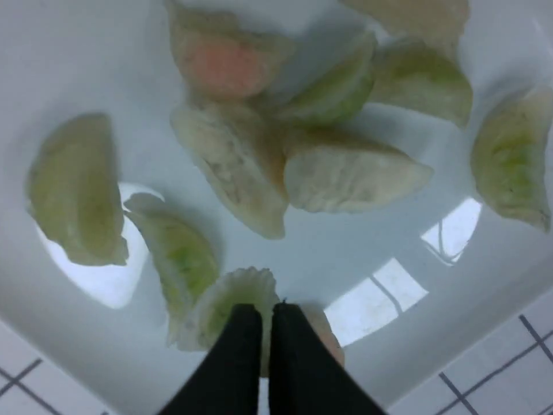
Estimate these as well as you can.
Which is the more distant of the point at (196,117) and the point at (49,368)?
a) the point at (49,368) b) the point at (196,117)
a
Out of the point at (245,357) and the point at (485,191), which one is the farther away?
a) the point at (485,191) b) the point at (245,357)
a
Camera-to-point at (433,199) range?
a) 9.5 cm b) 33.9 cm c) 14.5 cm d) 22.2 cm
d
I'd like the distance from the camera to the point at (249,151).
a) 10.4 cm b) 17.8 cm
b
How far is the point at (548,244) from where the picture was taken?
a) 88.0 cm b) 45.3 cm c) 23.4 cm
c
Estimate the distance that separates the point at (196,117) and the point at (548,244).
a) 16.4 cm b) 8.5 cm
a
